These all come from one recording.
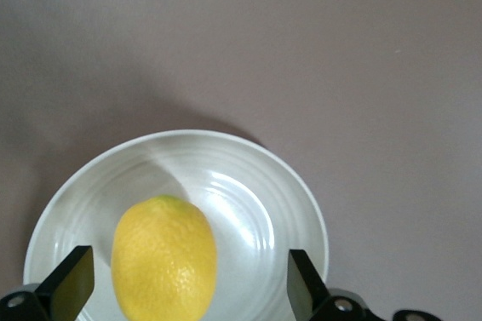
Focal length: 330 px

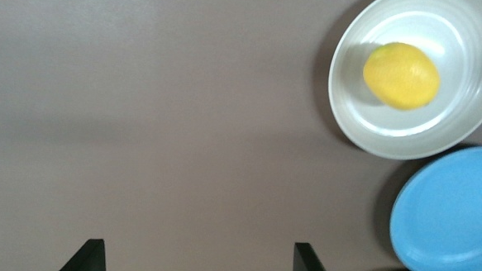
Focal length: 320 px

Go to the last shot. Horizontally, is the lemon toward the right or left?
Right.

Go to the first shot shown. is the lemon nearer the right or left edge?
Left.

